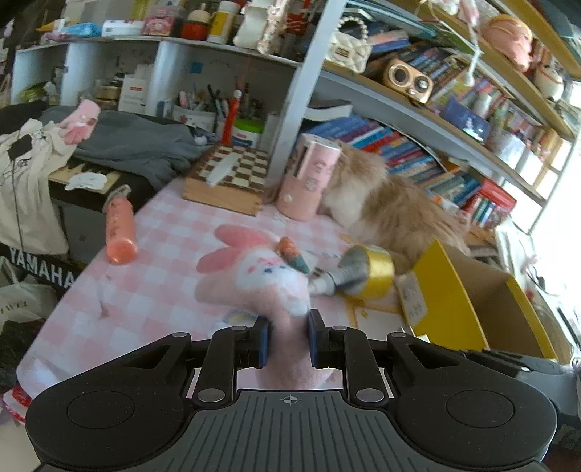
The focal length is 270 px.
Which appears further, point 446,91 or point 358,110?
point 358,110

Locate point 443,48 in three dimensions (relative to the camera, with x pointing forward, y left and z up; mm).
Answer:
(500, -416, 553)

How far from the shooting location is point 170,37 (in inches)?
19.91

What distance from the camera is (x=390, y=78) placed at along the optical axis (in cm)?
53.0

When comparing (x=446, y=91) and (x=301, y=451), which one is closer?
(x=301, y=451)

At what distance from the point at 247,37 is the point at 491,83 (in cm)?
70.6

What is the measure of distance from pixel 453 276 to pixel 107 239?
44.8 cm

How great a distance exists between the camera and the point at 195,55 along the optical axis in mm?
711

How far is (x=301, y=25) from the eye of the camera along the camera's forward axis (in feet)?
1.732

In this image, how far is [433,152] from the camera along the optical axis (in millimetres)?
703

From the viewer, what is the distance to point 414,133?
78.3 cm

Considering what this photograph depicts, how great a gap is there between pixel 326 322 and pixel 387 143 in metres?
0.569

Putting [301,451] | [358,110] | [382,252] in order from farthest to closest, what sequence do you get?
[358,110], [382,252], [301,451]

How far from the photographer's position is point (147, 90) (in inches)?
23.97

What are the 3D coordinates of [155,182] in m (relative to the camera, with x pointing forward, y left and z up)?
(0.467, 0.263, 0.130)

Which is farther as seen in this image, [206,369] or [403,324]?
[403,324]

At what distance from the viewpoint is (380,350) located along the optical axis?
9.1 centimetres

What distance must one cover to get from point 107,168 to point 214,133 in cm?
40.4

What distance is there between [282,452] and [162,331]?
0.841 feet

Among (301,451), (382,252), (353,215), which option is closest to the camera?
(301,451)

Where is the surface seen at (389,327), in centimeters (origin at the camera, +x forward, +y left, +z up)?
(37.6, -14.6, -11.5)

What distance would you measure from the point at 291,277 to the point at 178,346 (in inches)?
3.00

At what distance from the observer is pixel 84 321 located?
0.220 meters
